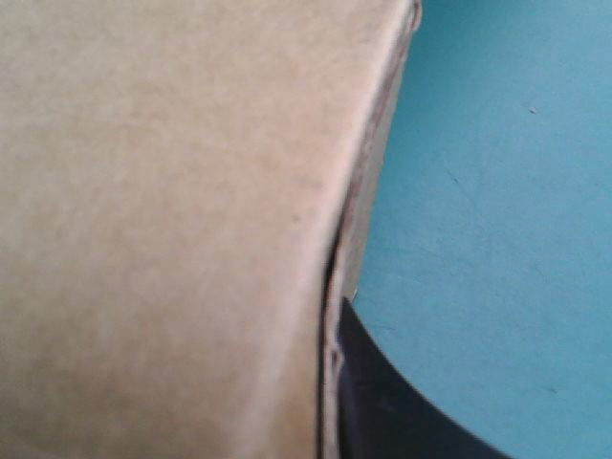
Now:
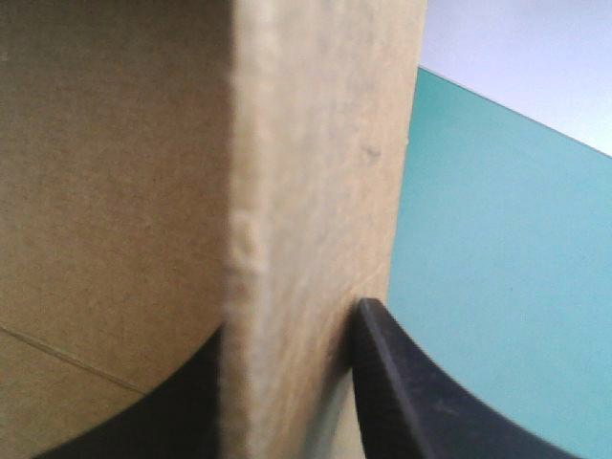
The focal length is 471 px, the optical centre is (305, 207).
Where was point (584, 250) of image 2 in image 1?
out of view
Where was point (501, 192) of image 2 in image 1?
out of view
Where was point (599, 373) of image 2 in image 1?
out of view
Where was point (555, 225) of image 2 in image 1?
out of view
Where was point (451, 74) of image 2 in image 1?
out of view
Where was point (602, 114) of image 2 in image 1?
out of view
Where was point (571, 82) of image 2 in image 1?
out of view
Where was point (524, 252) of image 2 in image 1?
out of view
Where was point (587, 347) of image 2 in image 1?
out of view
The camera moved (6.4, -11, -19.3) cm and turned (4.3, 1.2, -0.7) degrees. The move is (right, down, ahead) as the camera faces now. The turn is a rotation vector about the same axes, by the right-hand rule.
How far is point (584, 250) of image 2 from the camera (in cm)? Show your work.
Same point in image 1: out of view, so can't triangulate
Depth by eye ~ 49.6 cm
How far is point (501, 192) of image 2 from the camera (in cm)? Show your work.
Same point in image 1: out of view, so can't triangulate
Depth by eye ~ 53.3 cm
